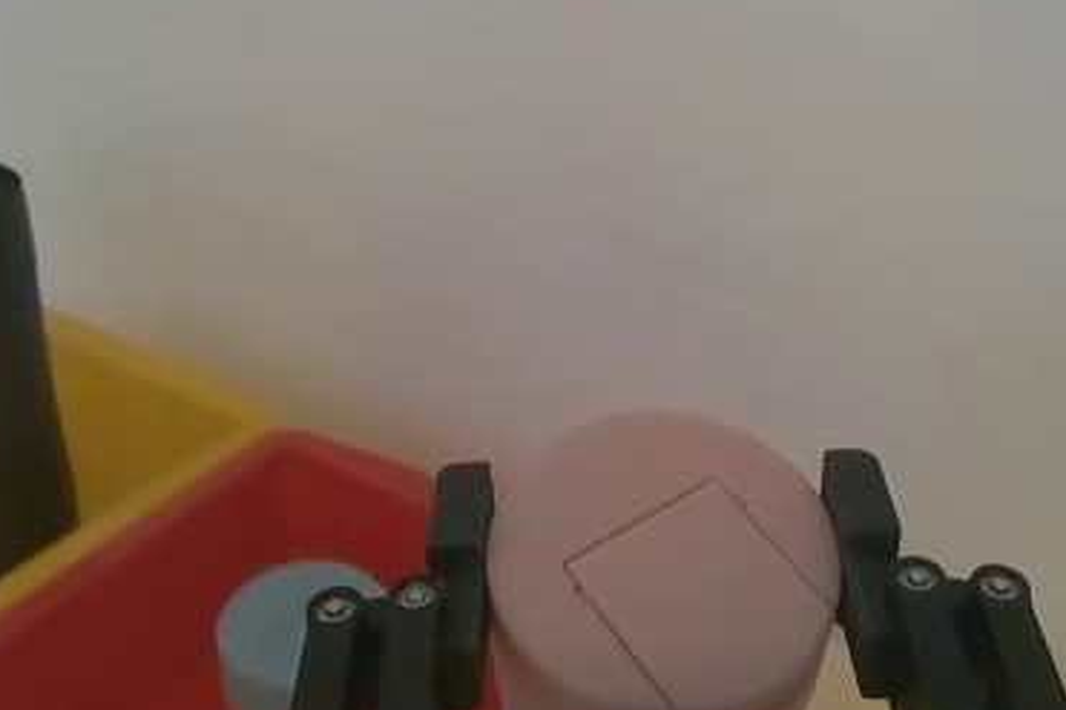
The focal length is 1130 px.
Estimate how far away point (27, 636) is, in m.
0.337
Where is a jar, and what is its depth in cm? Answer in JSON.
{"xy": [650, 590], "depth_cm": 15.3}
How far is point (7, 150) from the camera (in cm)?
53.2
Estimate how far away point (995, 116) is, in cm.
28.9
